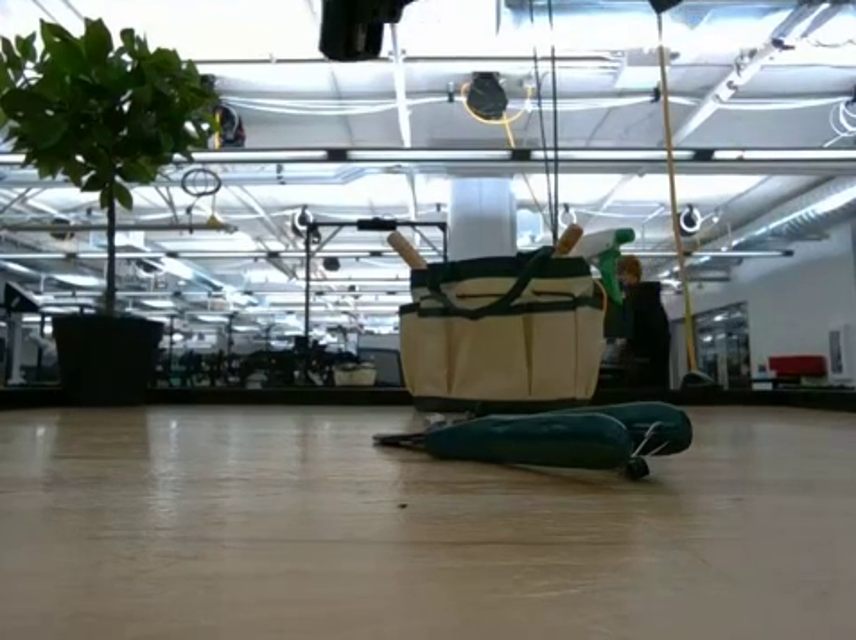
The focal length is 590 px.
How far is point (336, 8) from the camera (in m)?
0.346
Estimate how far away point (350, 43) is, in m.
0.354
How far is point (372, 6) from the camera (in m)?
0.345
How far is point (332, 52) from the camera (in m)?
0.359
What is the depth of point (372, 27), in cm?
39.9
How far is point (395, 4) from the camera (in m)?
0.371
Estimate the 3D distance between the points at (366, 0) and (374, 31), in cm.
6.1
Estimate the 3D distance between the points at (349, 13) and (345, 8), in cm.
0.4
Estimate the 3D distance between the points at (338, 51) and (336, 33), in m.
0.010
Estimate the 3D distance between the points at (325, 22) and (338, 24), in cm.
0.9
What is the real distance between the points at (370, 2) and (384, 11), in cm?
2.3
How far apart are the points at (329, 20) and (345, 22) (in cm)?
1.1
